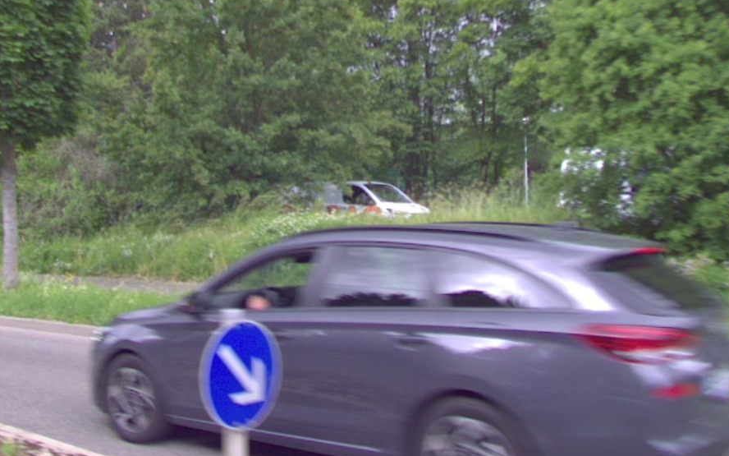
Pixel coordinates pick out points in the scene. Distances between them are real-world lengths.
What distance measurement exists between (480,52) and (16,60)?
20101 mm

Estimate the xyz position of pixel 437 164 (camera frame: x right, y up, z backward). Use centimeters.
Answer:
(284, 246, -3334)

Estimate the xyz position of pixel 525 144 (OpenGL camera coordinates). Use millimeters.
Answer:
(5889, 3039, -31271)

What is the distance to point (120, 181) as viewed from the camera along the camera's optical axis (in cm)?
2323

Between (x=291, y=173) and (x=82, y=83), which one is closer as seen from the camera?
(x=82, y=83)

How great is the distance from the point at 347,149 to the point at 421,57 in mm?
11319

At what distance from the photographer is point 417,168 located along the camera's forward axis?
33278mm

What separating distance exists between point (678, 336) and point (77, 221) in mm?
20279

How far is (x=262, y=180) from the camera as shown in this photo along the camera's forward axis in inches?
800

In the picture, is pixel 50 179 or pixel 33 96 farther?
pixel 50 179

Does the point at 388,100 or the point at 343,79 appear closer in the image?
the point at 343,79

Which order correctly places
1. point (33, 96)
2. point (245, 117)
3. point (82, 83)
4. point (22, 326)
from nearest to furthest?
point (22, 326) → point (33, 96) → point (82, 83) → point (245, 117)

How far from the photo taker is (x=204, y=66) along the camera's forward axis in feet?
66.7

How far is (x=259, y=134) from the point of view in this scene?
68.1ft

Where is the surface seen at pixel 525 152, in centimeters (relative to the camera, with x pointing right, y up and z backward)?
(588, 276, -3130)

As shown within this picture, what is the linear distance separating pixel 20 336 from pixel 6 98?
446 cm

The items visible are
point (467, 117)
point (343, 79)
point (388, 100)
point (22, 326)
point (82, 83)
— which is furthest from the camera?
point (388, 100)

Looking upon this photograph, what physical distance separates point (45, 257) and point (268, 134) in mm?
6476

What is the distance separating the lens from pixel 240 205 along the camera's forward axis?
73.7 feet

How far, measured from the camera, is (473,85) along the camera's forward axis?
3209 cm

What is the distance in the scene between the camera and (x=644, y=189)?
12.3m

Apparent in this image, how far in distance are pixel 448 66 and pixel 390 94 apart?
10.7 feet

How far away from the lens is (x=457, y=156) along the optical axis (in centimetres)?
3253
